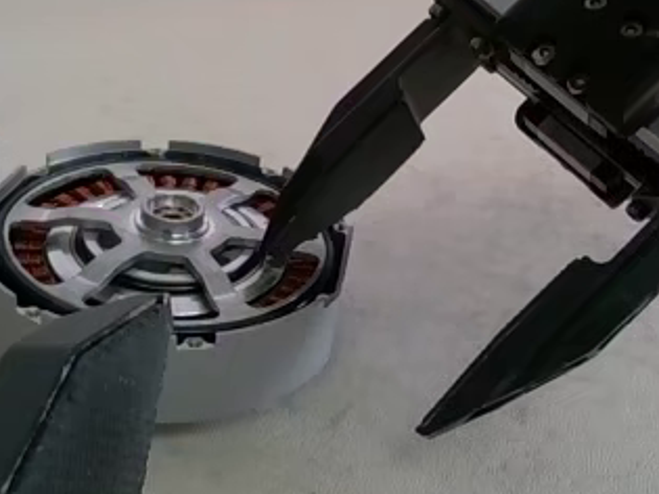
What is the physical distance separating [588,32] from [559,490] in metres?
0.101

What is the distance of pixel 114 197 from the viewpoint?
22.1 centimetres

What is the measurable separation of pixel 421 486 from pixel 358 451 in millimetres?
16

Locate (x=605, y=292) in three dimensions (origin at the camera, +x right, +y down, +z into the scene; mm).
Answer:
(56, 9, 168)

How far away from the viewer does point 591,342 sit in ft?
0.553

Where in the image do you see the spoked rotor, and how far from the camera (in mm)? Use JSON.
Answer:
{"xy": [166, 231], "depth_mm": 203}

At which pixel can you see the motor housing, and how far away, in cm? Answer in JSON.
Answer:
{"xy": [235, 369], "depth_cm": 18.1}

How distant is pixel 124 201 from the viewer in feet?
0.719

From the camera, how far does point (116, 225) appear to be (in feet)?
0.673

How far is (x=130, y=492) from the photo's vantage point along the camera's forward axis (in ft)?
0.300

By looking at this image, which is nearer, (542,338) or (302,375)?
(542,338)

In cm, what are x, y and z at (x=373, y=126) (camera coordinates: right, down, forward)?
(1.1, -2.9, 19.9)

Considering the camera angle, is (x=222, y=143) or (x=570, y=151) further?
(x=222, y=143)

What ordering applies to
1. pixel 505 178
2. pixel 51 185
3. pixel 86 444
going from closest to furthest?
pixel 86 444 → pixel 51 185 → pixel 505 178

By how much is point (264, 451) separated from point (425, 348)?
0.059 m

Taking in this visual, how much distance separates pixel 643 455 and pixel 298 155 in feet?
0.543

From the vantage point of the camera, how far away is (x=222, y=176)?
23.6 centimetres

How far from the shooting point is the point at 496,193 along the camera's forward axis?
0.305 m

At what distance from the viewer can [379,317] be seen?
9.20 inches
